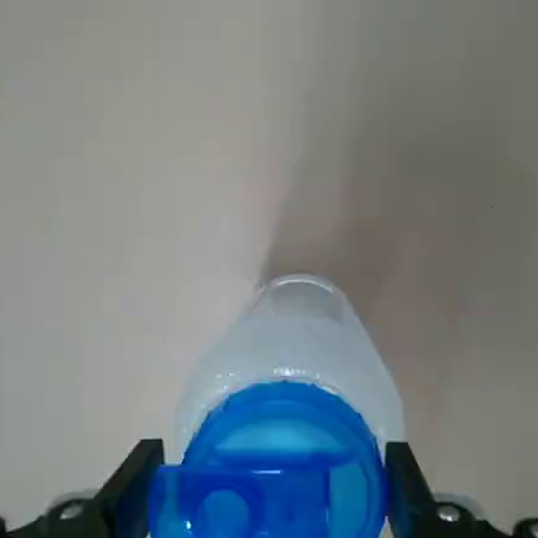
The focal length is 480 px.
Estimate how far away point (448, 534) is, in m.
0.094
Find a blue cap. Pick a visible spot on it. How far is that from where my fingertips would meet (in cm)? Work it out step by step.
Where the fingertips would meet: at (276, 456), depth: about 15.6 cm
Blue cap: at (273, 498), depth: about 12.7 cm
Ahead = object depth - fingertip depth = 12.7 - 15.6 = -2.9 cm
Right of the fingertips: about 0.1 cm
Down from the fingertips: about 0.2 cm
Distance = sqrt(ahead^2 + right^2 + down^2) = sqrt((-2.9)^2 + 0.1^2 + 0.2^2) = 2.9 cm
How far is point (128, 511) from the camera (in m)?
0.117
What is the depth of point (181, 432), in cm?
15.3
